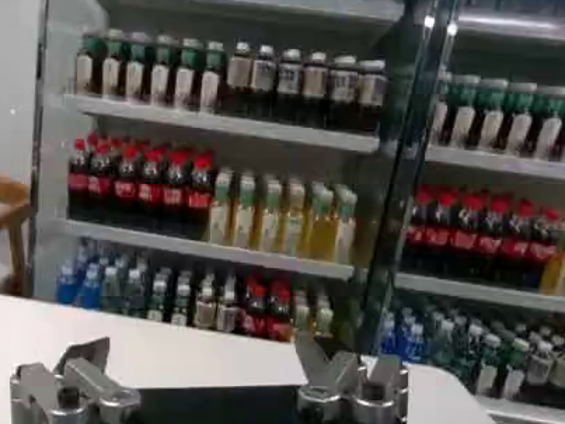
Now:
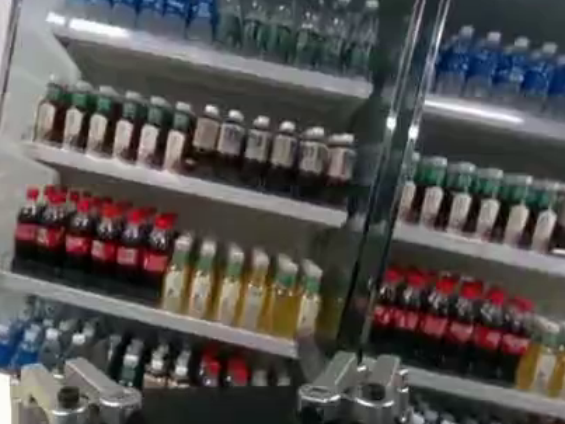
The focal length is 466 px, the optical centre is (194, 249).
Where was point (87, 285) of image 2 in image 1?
[138, 226]
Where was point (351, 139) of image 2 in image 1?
[382, 65]
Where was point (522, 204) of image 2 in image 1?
[555, 116]
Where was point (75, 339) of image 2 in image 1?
[131, 274]
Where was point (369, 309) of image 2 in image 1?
[402, 229]
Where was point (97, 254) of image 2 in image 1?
[145, 197]
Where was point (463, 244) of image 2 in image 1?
[494, 161]
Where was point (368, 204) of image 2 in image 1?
[400, 129]
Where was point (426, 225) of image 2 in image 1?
[457, 145]
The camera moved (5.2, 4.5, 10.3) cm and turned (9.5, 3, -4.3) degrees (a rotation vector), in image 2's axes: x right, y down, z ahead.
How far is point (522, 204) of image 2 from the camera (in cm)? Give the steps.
Same point in image 1: (555, 116)
Lens distortion: small
Corrected for the turn = (555, 116) rotated by (-9.5, -3, 4.3) degrees = (514, 224)
Parallax in y = 224 − 204 = 20 px
Pixels from centre = 224 − 249 = -25 px
Depth = (focal length × move down − pixels from centre × move ahead) / parallax = (466 × 4.5 − (-25) × 10.3) / 20 = (2097 − (-257.5)) / 20 = 2354.5 / 20 = 117.7 cm
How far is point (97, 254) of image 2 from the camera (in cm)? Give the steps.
Same point in image 1: (145, 197)
Lens distortion: small
Corrected for the turn = (145, 197) rotated by (-9.5, -3, 4.3) degrees = (122, 270)
Parallax in x = 122 − 97 = 25 px
Pixels from centre = 122 − 194 = -72 px
Depth = (focal length × move right − pixels from centre × move ahead) / parallax = (466 × 5.2 − (-72) × 10.3) / 25 = (2423.2 − (-741.6)) / 25 = 3164.8 / 25 = 126.6 cm
